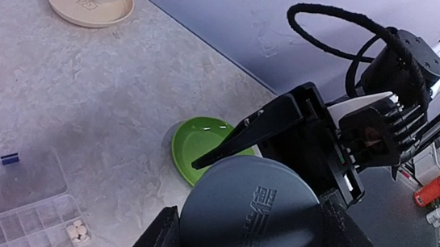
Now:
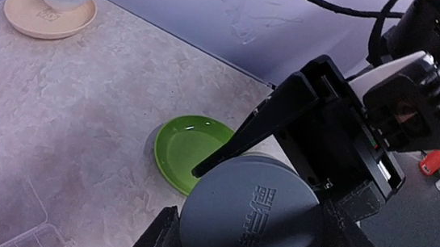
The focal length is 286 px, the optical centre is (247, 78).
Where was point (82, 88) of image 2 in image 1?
[113, 77]
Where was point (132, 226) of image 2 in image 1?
[142, 207]
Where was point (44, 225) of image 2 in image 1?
[63, 195]
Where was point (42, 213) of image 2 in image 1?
[63, 184]
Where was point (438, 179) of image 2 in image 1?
[430, 212]
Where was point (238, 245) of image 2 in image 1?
moved
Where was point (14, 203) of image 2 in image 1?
[39, 171]
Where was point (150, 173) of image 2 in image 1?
[165, 163]
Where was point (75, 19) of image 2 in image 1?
[112, 11]
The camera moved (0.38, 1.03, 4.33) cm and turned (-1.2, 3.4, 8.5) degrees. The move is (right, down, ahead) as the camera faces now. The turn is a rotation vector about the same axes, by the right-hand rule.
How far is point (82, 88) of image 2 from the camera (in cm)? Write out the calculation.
Match in image 1: (113, 77)
Lens distortion: too large to triangulate
Estimated depth ≈ 40.0 cm
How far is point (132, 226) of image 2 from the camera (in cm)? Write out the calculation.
Match in image 1: (142, 207)
Lens distortion: too large to triangulate
Estimated depth ≈ 28.6 cm
